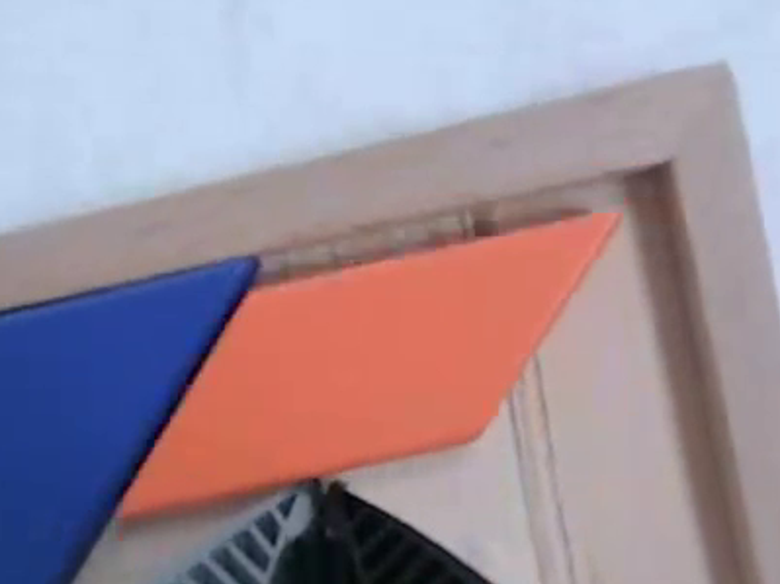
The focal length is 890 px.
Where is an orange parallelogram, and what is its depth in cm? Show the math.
Pixel: (380, 362)
Edge pixels: (346, 267), (392, 457)
Apparent size = √((392 - 346)² + (457 - 267)²) = 195 px
True size ≈ 2.7 cm
Distance = focal length × true size / apparent size = 890 × 2.7 / 195 = 12.3 cm
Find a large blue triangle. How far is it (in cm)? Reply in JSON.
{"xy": [42, 403], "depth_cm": 12.2}
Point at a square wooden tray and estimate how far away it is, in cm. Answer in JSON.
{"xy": [636, 499], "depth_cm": 12.5}
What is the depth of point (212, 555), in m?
0.110
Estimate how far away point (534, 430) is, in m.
0.124
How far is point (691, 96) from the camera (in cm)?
11.4
